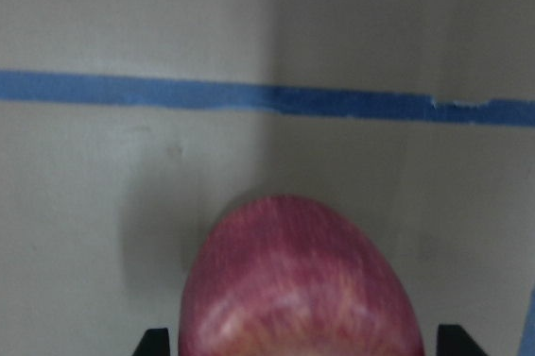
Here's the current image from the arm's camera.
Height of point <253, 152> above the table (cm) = 0.0
